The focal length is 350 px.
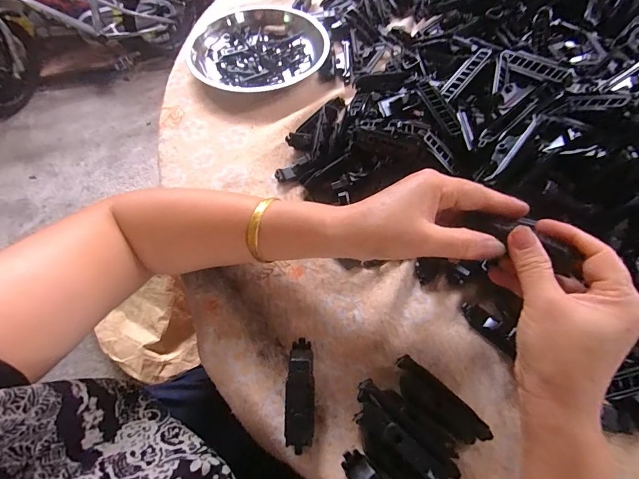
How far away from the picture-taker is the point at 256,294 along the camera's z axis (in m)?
0.323

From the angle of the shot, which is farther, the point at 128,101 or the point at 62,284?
the point at 128,101

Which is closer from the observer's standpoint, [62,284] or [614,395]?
[62,284]

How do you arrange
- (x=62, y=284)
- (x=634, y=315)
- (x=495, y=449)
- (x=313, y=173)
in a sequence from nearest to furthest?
(x=634, y=315)
(x=62, y=284)
(x=495, y=449)
(x=313, y=173)

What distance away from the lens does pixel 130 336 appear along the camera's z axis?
910mm

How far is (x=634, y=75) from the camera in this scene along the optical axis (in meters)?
0.335

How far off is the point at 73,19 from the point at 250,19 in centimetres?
130.4

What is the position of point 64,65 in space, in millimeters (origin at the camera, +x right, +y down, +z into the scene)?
(-1133, -774, 1547)

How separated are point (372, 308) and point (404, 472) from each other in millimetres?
123

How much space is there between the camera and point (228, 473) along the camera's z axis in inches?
10.49

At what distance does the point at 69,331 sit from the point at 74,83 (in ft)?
5.863

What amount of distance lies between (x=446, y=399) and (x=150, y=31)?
183.4 centimetres

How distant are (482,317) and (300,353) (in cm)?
16.3

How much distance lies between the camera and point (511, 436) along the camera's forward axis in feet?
0.870

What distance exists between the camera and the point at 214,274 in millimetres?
331

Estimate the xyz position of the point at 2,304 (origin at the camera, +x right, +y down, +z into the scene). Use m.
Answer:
(-0.193, 0.040, 0.212)

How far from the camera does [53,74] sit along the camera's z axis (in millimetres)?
1547

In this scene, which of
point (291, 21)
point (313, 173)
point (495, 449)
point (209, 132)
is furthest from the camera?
point (291, 21)

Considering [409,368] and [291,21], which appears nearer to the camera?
[409,368]

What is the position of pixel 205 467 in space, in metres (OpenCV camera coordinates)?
(-0.084, 0.168, 0.256)

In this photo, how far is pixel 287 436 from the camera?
25.6 centimetres

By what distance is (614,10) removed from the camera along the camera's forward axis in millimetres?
407

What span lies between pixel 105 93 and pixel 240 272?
5.282ft
